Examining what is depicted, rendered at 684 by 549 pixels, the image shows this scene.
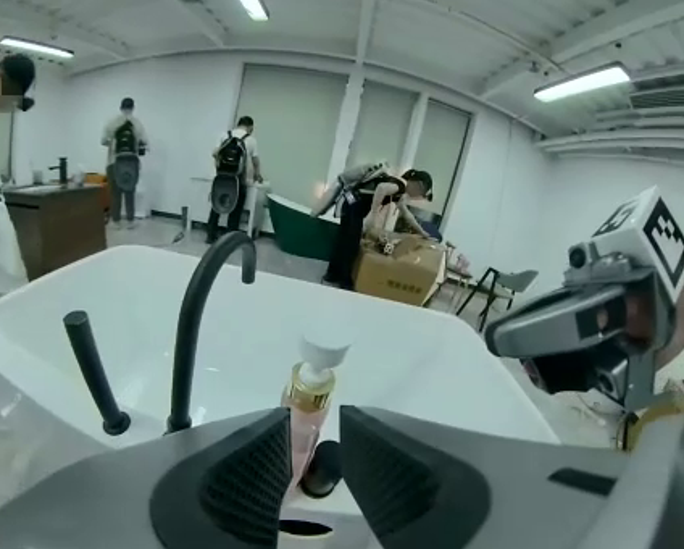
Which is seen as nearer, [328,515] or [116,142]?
[328,515]

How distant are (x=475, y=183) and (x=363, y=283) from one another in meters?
2.469

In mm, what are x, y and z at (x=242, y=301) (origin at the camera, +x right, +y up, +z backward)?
(-383, -102, -885)

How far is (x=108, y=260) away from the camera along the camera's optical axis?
0.678 m

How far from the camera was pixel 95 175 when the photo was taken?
272.2 centimetres

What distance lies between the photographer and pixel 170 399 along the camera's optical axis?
2.334ft

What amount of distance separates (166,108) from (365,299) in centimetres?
433.9

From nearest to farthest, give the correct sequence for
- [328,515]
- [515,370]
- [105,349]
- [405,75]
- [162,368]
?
[328,515], [105,349], [162,368], [515,370], [405,75]

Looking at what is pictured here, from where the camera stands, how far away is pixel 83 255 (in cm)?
101.2

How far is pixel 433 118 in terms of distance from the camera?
3218 mm

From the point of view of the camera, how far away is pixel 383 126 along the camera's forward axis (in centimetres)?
330.1

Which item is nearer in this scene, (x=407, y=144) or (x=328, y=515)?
(x=328, y=515)

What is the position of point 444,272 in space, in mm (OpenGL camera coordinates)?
(1002, 30, -2333)

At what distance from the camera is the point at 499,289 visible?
2.448 meters

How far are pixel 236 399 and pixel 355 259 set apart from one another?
6.039ft

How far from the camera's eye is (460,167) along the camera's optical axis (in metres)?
3.372

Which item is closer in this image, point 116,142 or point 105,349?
point 105,349

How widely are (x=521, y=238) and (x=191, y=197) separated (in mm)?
5159

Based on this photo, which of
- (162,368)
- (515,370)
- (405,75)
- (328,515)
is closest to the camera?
(328,515)

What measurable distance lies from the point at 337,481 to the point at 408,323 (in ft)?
2.480

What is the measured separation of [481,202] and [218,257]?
158.97 inches

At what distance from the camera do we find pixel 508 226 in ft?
11.569

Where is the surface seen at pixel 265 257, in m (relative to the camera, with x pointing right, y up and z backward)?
(-0.908, 0.210, -2.796)
